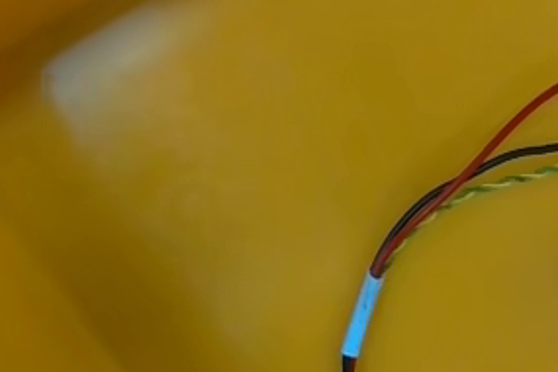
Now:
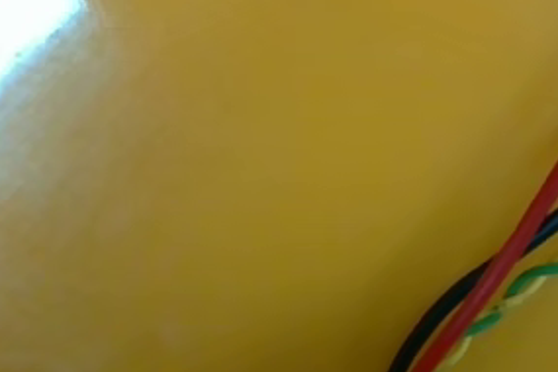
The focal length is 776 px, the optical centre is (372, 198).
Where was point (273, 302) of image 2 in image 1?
[330, 177]
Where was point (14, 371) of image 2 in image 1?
[205, 185]
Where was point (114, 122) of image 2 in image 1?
[283, 84]
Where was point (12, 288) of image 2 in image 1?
[217, 147]
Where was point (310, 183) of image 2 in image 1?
[359, 127]
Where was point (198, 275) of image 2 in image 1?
[301, 158]
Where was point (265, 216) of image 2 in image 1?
[336, 137]
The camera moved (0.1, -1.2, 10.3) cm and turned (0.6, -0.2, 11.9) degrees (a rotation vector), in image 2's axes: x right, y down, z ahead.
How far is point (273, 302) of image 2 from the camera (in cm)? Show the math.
In image 1: (330, 177)
Lens distortion: small
Corrected for the turn = (330, 177) rotated by (-0.6, 0.2, -11.9) degrees = (330, 194)
Parallax in y = 194 - 302 = -108 px
Pixels from centre = 194 - 198 = -4 px
Depth = (focal length * move down - pixels from centre * move ahead) / parallax = (776 * (-1.2) - (-4) * 10.3) / (-108) = (-931.2 - (-41.2)) / (-108) = -890 / (-108) = 8.2 cm
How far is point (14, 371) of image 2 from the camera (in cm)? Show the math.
In image 1: (205, 185)
Lens distortion: small
Corrected for the turn = (205, 185) rotated by (-0.6, 0.2, -11.9) degrees = (210, 227)
Parallax in x = 210 - 14 = 196 px
Pixels from centre = 210 - 372 = -162 px
Depth = (focal length * move right - pixels from centre * move ahead) / parallax = (776 * 0.1 - (-162) * 10.3) / 196 = (77.6 - (-1668.6)) / 196 = 1746.2 / 196 = 8.9 cm
